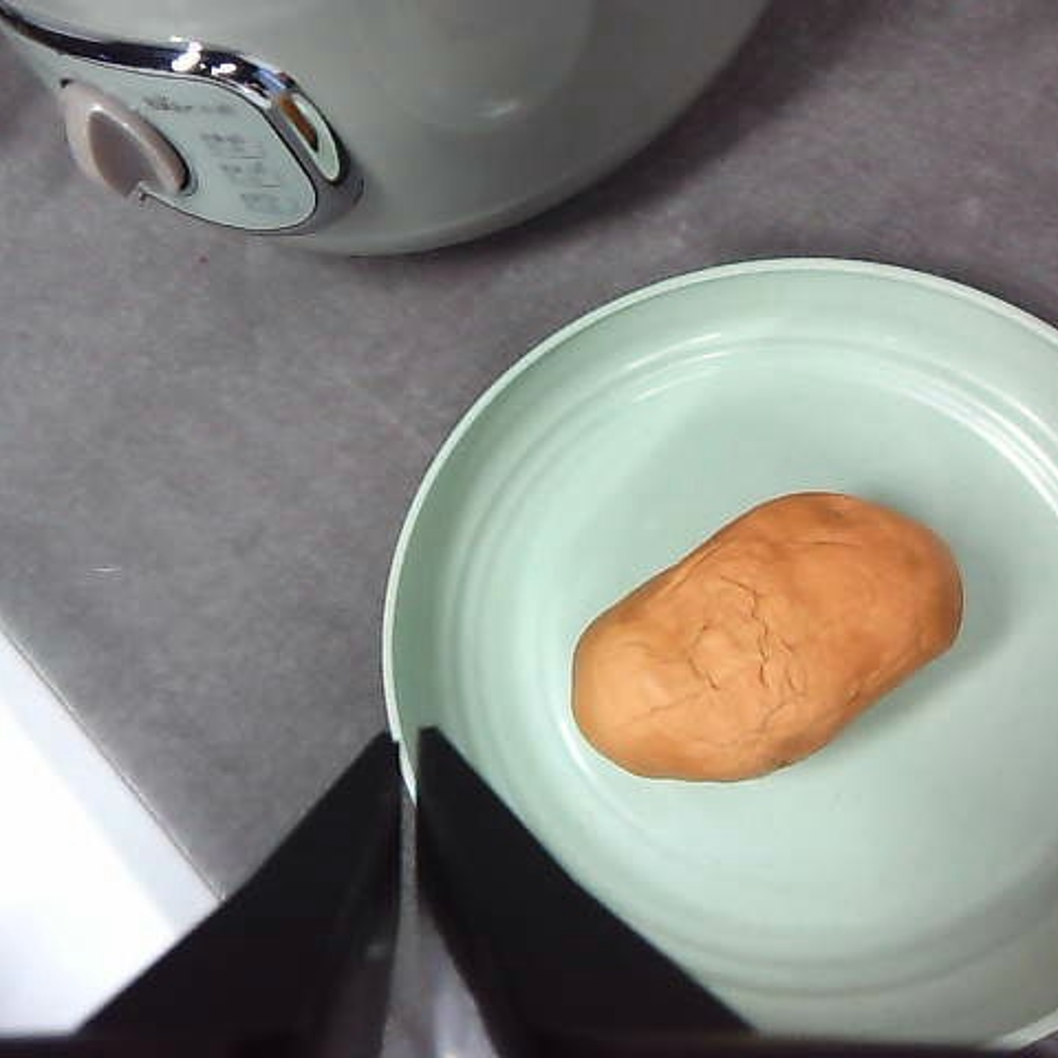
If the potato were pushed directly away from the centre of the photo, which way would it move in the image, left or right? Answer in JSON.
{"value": "right"}

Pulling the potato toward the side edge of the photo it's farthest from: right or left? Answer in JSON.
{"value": "left"}

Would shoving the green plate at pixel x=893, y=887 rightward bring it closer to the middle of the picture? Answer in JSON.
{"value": "no"}

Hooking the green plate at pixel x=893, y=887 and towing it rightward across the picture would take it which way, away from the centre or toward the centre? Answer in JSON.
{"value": "away from the centre"}

